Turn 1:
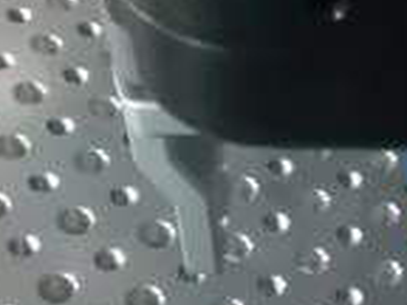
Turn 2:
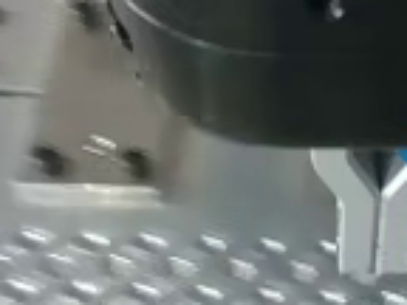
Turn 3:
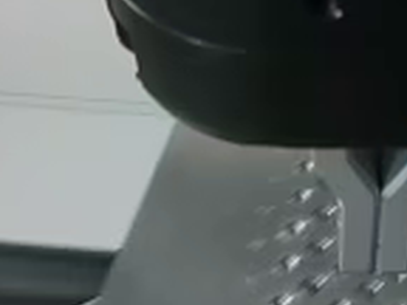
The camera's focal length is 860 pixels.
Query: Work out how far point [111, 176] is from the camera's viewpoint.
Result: 58.6 inches or so.
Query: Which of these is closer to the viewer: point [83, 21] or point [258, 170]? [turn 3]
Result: Looks like point [258, 170].
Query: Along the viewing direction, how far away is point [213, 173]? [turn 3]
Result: I'd say 13.9 inches.
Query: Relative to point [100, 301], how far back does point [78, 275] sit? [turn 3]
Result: 2.0 inches more distance.
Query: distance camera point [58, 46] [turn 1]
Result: Estimated at 10.3 inches.
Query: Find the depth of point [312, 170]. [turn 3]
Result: Estimated at 13.8 inches.
